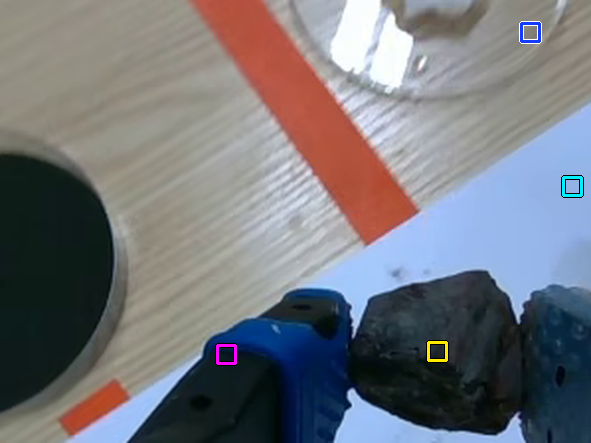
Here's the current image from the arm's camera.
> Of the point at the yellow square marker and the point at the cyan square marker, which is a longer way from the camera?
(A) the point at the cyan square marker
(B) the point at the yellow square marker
A
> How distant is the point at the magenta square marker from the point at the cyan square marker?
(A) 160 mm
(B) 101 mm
A
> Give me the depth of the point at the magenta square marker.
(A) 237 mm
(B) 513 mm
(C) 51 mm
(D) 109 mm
D
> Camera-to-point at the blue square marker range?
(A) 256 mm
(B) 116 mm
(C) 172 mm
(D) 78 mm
A
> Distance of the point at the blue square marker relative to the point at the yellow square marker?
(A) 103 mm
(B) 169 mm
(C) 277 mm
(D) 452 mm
B
